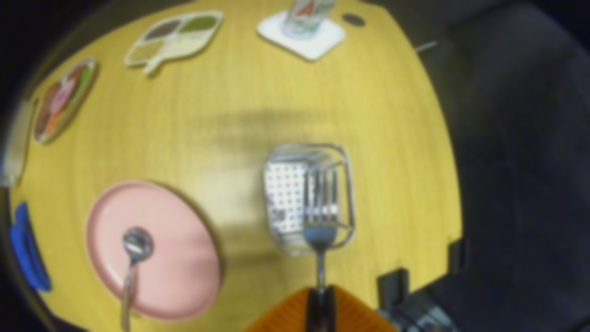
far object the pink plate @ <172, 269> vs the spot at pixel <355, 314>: the pink plate @ <172, 269>
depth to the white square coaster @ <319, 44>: 34 centimetres
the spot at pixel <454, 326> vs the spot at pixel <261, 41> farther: the spot at pixel <454, 326>
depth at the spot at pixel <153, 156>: 25 centimetres
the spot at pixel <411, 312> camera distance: 104 centimetres
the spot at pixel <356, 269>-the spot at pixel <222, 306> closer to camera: the spot at pixel <222, 306>
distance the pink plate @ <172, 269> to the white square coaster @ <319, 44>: 47 centimetres
